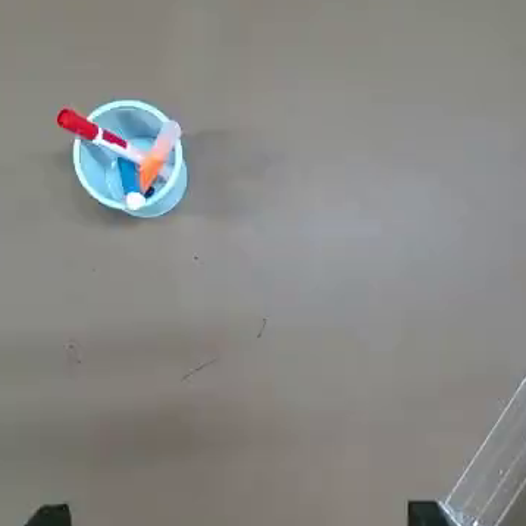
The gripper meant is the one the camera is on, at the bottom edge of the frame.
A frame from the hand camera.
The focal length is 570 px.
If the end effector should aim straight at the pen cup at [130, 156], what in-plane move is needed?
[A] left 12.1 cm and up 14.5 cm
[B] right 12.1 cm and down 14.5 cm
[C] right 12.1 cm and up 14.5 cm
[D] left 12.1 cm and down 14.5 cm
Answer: [A] left 12.1 cm and up 14.5 cm
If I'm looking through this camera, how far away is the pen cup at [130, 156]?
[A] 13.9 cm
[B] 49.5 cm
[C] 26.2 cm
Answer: [B] 49.5 cm
